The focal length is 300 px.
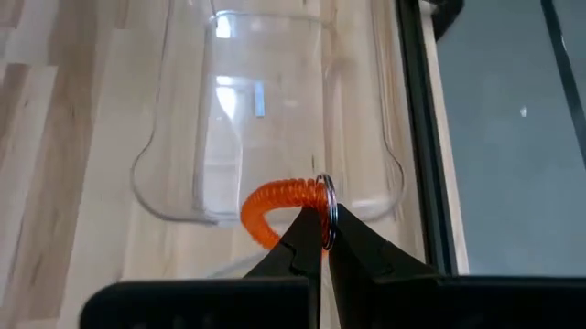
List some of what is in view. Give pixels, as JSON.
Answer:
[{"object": "bright orange coiled plastic keychain", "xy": [276, 209]}]

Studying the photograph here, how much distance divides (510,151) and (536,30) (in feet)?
2.37

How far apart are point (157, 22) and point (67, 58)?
96mm

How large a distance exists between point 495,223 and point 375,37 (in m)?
1.22

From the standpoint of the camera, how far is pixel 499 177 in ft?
4.23

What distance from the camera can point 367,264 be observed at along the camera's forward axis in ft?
0.21

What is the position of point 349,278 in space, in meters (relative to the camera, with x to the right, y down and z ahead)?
(0.014, 0.028, 0.075)

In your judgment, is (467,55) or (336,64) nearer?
(336,64)

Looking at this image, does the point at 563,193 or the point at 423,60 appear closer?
the point at 423,60

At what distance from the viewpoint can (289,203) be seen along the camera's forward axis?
10.9cm

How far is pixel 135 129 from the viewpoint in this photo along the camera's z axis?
11.17 inches

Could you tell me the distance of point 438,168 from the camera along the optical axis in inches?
11.58

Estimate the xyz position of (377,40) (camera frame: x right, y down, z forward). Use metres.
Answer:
(0.095, -0.144, 0.341)

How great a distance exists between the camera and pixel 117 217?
26.1cm

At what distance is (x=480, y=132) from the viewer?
1.34 metres

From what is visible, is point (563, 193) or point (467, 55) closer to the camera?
point (563, 193)

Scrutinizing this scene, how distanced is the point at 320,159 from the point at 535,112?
1.58 metres

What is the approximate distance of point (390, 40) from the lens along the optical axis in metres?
0.34
